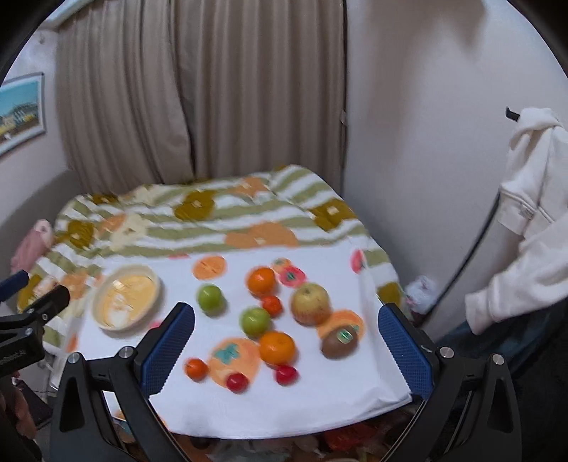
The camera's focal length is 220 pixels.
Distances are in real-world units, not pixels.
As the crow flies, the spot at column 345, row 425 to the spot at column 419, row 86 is 105.8 cm.
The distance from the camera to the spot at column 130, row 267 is 44.6 cm.
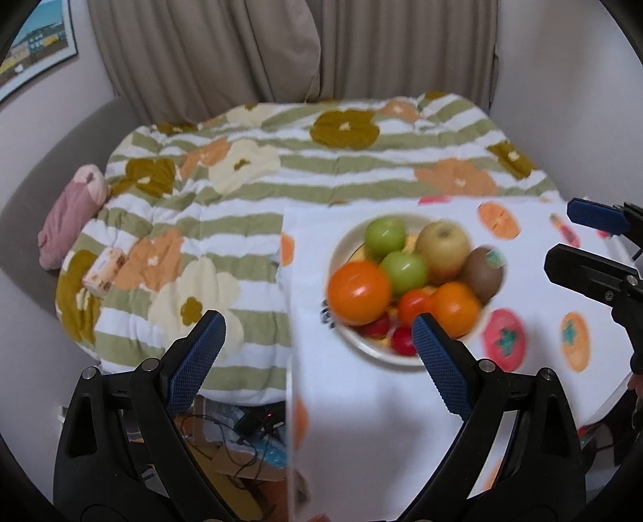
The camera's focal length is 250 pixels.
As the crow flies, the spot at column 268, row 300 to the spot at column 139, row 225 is 50.9 cm.
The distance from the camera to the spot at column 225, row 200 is 70.8 cm.
